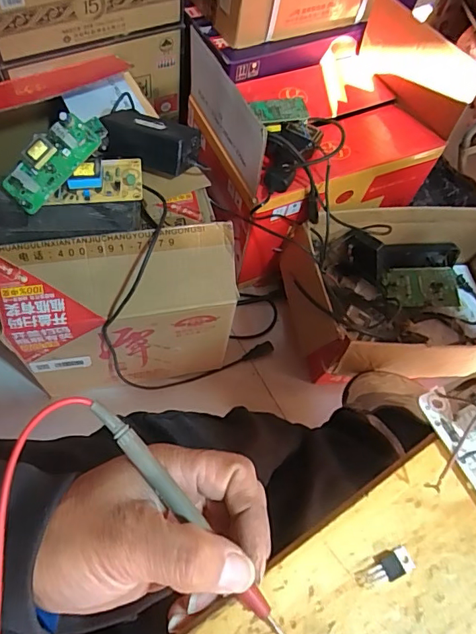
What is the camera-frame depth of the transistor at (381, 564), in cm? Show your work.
Edge pixels: (356, 578), (412, 559)
Actual size across the view ≈ 3.0 cm
Size in the image = √((412 − 356)² + (578 − 559)²) = 59 px
Focal length ≈ 460 px
Distance from the camera = focal length × actual size ÷ size in the image = 460 × 3.0 ÷ 59 = 23.4 cm
